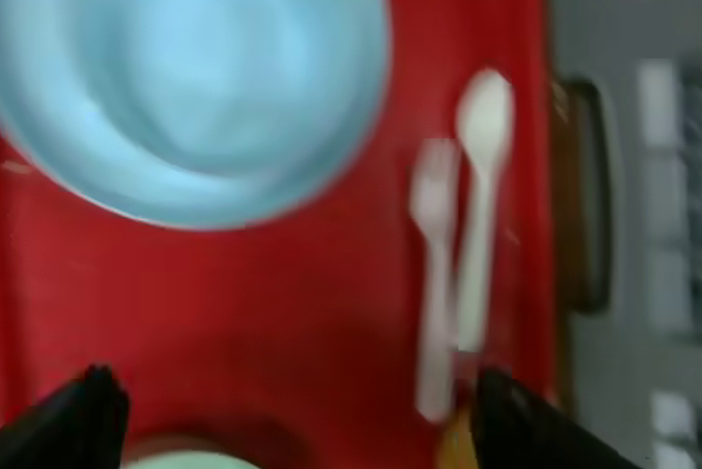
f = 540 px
Operator: If the gripper needs to retreat from the white cutlery handle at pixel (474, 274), does it go right or left from the camera's viewpoint?
Robot: Left
Operator: Splitting the photo into two halves along a vertical line through the gripper, is the white cutlery handle found in the left or right part?
Robot: Right
